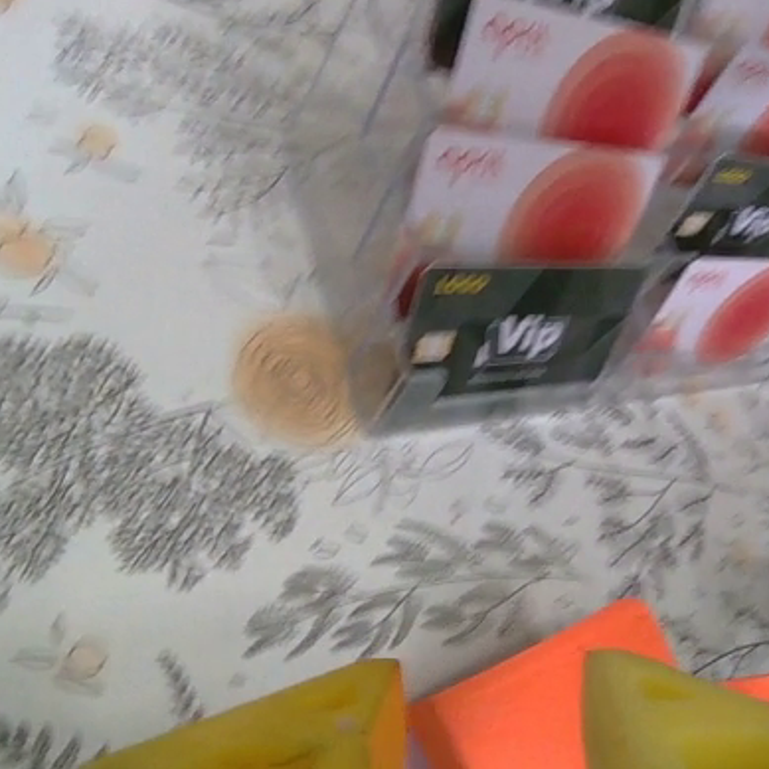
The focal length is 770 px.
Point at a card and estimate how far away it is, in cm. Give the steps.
Position in the image: (542, 72)
Edge pixels: (559, 139), (591, 19)
Size in the image = sqrt((591 - 559)^2 + (139 - 19)^2) = 124 px
Physical size: about 3.2 cm
Depth = focal length * physical size / size in the image = 770 * 3.2 / 124 = 19.9 cm
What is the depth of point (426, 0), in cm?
18.5
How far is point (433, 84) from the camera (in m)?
0.19
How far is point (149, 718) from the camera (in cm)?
17.0
